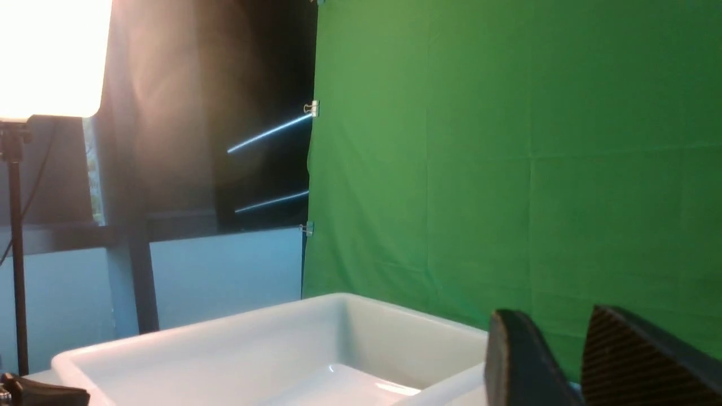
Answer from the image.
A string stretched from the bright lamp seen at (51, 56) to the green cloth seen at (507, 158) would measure 71.9 cm.
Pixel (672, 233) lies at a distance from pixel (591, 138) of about 15.1 cm.
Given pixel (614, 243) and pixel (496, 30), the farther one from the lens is pixel (496, 30).
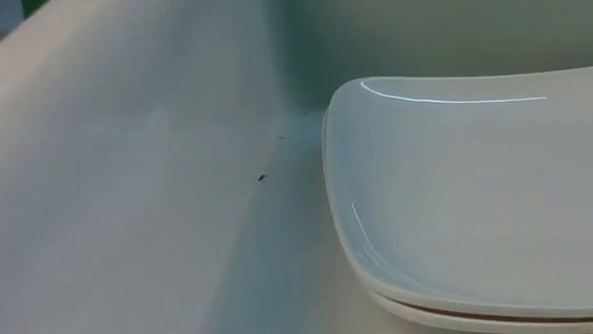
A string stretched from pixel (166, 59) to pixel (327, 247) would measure 12.0 cm.
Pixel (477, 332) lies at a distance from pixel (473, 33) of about 24.9 cm.
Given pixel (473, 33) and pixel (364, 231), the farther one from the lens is pixel (473, 33).
